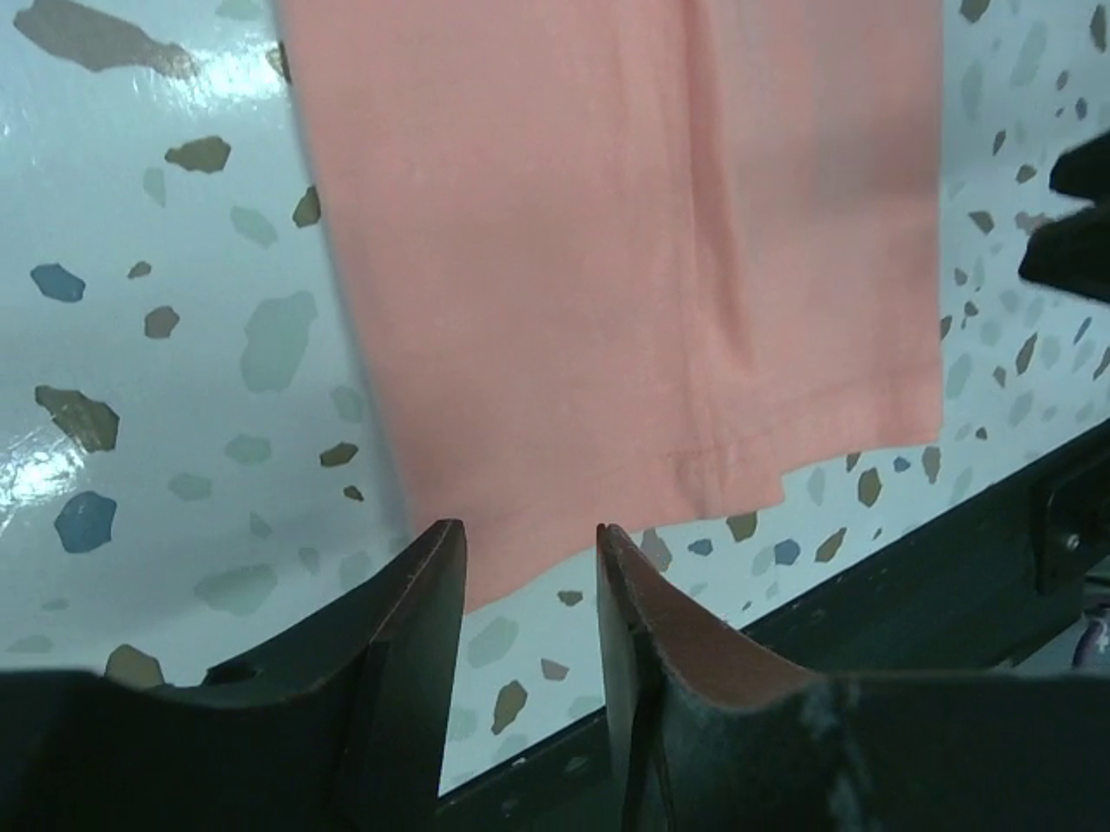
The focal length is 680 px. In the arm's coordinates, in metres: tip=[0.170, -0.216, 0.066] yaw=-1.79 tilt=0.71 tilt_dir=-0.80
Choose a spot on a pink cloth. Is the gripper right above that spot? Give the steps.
Pink cloth: pixel (633, 226)
Going straight down, the gripper lands at: (450, 456)
Error right in the picture ≈ 0.060 m
Error up in the picture ≈ 0.066 m
Picture right, in the arm's axes = (cos(yaw), sin(yaw)) = (cos(-1.79), sin(-1.79)) = (-0.217, -0.976)
Picture up, in the arm's axes = (-sin(yaw), cos(yaw)) = (0.976, -0.217)
Move = error right × picture right + error up × picture up = 0.060 × (-0.217, -0.976) + 0.066 × (0.976, -0.217) = (0.051, -0.073) m
Target = tip + move = (0.170, -0.216) + (0.051, -0.073) = (0.221, -0.289) m
Length of the move = √(0.051² + (-0.073)²) = 0.089 m
Lined up (within 0.02 m)? 0.089 ≥ 0.02, so no
